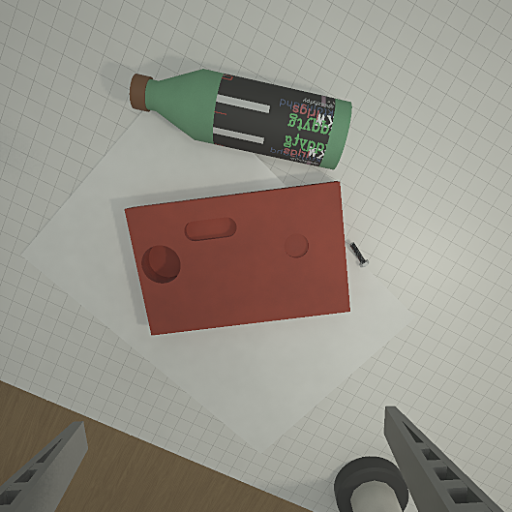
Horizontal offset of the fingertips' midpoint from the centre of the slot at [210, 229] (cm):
5.9
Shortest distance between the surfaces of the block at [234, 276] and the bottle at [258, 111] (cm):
1.2
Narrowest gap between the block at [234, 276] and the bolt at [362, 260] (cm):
0.8
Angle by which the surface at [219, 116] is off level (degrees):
17
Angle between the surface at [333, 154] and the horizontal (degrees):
39
